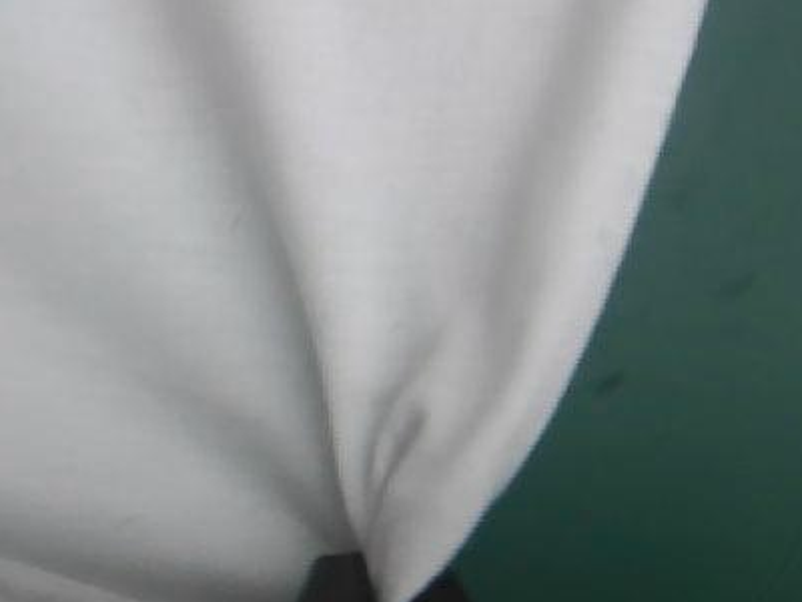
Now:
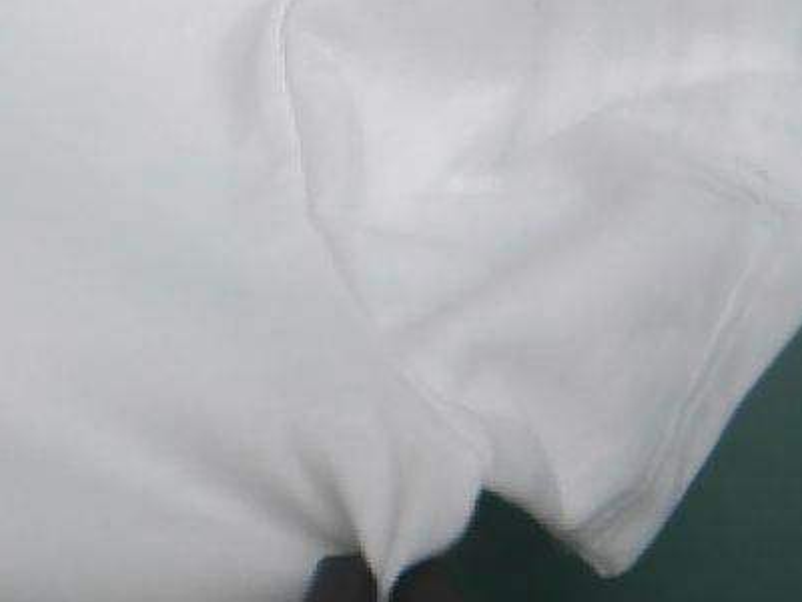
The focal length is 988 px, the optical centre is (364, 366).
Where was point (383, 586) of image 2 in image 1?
on the gripper
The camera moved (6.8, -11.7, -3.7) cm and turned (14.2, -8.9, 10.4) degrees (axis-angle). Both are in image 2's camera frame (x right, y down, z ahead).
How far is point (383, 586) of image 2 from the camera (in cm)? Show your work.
In image 1: it moves with the camera, so can't triangulate
Estimated depth: about 10.9 cm
